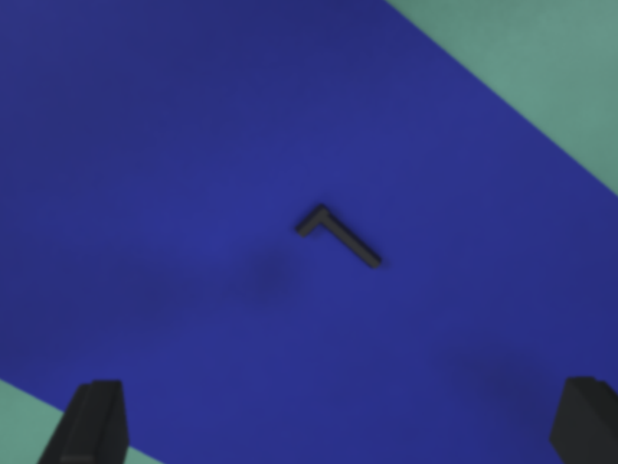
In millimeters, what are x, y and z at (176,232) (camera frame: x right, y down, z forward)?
(-56, 0, 229)

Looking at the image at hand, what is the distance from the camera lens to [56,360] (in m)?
0.252

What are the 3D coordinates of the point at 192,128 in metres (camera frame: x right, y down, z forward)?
(-0.046, -0.040, 0.212)

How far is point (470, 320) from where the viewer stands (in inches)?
10.16

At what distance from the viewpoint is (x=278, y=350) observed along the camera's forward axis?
0.258m

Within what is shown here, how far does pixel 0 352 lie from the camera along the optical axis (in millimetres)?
248

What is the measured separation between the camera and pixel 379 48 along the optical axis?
0.205 metres

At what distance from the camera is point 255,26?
19.8cm

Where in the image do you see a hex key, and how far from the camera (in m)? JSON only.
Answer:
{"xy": [339, 232], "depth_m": 0.229}

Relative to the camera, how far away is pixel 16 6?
0.188m

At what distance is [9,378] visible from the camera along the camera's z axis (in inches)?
10.00
